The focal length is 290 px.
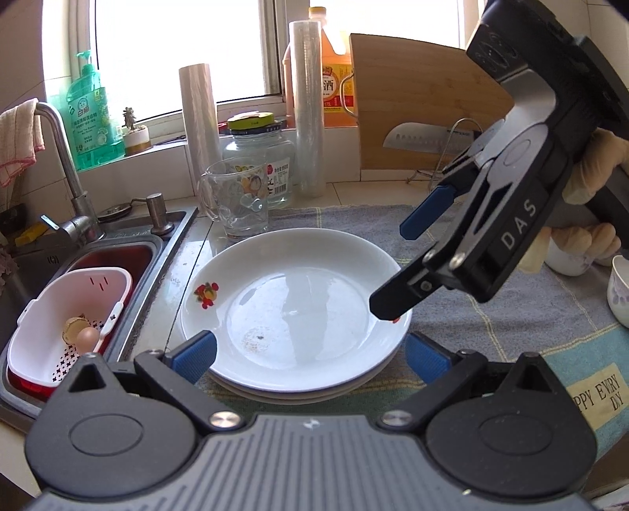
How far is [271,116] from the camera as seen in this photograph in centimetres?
40.5

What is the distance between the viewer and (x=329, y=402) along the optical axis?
19.0 centimetres

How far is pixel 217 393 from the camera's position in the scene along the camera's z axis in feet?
0.643

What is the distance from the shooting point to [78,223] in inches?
15.20

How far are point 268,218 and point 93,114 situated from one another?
48.3 centimetres

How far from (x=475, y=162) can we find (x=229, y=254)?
0.224 meters

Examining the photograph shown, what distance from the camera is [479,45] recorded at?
0.357ft

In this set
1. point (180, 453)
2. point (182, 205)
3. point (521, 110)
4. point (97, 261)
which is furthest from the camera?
point (182, 205)

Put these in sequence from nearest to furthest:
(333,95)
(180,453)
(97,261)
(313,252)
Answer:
(180,453) < (313,252) < (97,261) < (333,95)

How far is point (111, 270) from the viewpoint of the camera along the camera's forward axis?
0.346 metres

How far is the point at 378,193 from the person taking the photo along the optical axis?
50.2 cm

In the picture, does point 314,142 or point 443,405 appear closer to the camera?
point 443,405

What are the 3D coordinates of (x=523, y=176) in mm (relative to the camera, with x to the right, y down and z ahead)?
(77, -32, 83)

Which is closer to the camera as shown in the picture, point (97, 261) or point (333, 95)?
point (97, 261)

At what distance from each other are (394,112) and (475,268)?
0.423 metres

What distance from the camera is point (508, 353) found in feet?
0.684

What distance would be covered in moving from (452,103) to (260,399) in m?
0.529

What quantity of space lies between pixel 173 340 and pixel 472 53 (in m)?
0.332

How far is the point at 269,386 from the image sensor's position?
162mm

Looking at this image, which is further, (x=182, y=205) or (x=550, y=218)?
(x=182, y=205)

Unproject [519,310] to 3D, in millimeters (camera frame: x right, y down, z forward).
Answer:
(219, 49, 249)

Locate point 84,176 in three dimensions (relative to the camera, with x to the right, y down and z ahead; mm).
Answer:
(-500, -194, 482)

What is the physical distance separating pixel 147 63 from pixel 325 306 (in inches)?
27.45
